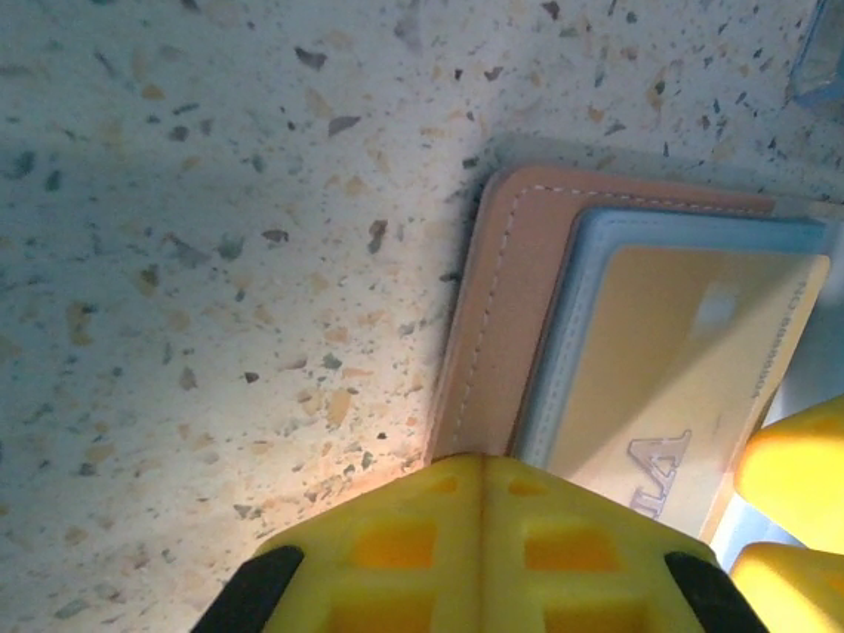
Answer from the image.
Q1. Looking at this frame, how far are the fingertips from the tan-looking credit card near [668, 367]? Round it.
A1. 4 centimetres.

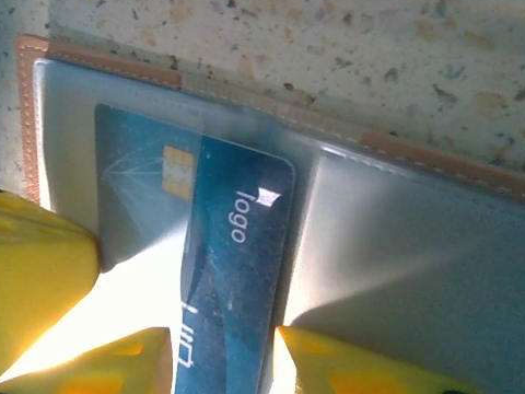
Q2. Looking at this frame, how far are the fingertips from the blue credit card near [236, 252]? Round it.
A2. 2 centimetres.

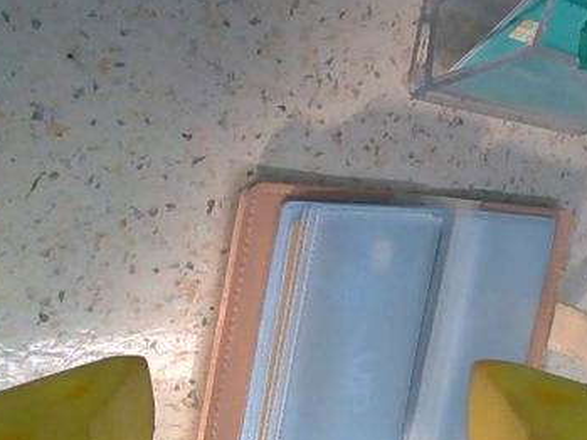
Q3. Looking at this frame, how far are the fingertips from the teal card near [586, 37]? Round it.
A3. 17 centimetres.

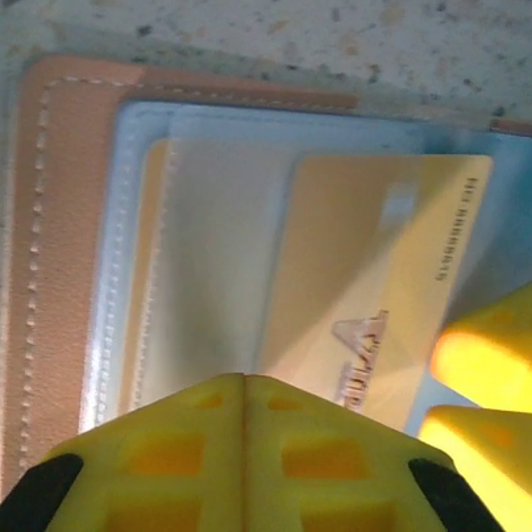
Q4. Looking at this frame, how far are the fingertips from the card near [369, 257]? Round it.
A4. 4 centimetres.

